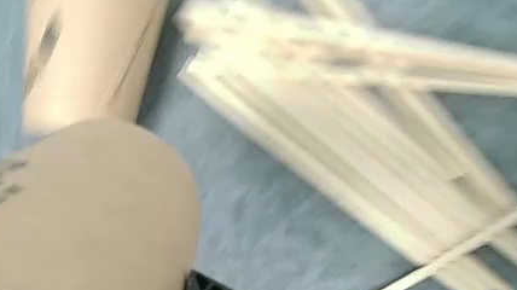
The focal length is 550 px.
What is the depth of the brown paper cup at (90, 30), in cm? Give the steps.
Actual span: about 6.2 cm
Endpoints: (27, 30), (158, 32)
Span in pixels = sqrt((158 - 27)^2 + (32 - 30)^2) = 131 px
Depth = focal length * actual span / span in pixels = 550 * 6.2 / 131 = 26.0 cm
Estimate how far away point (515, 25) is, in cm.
28.9
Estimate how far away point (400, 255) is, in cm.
28.6
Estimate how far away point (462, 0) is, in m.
0.293
